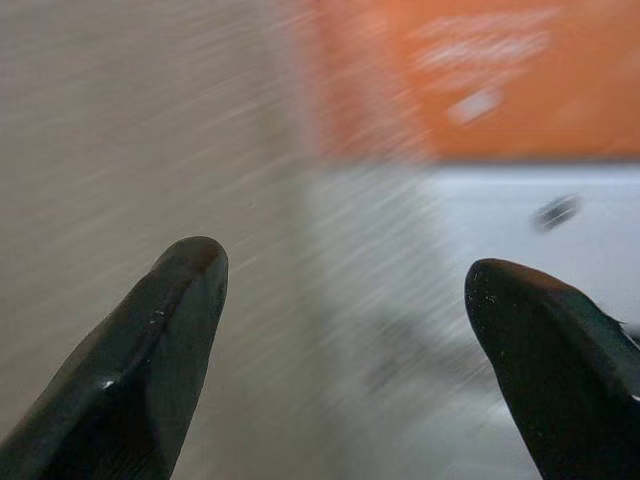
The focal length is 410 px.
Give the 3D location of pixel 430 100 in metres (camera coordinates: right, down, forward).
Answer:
(0.078, -0.101, 0.297)

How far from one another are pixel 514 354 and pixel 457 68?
0.25m

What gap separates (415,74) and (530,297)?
0.819ft

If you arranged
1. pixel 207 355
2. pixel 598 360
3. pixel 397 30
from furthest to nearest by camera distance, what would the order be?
pixel 397 30 → pixel 207 355 → pixel 598 360

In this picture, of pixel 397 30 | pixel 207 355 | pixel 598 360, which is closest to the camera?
pixel 598 360

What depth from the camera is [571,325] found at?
0.07 m

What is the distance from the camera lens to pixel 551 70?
0.27 m

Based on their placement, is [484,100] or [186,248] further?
[484,100]

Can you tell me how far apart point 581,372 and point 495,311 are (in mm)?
28

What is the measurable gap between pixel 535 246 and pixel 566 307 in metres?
0.31

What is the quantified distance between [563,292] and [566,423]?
0.072ft

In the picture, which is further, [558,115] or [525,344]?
[558,115]

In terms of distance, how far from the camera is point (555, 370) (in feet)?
0.22

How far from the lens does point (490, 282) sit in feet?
0.30

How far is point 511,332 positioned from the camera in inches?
3.24

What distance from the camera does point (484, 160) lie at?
12.47 inches

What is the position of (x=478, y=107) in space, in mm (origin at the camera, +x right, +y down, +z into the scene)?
(112, -96, 295)

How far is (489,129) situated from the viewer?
0.993 feet

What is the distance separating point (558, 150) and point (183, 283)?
1.022 feet

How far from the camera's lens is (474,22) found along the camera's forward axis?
10.51 inches

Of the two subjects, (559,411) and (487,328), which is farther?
(487,328)

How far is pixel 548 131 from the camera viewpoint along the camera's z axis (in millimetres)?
295

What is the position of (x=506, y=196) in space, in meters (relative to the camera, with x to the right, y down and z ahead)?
(0.148, -0.035, 0.330)
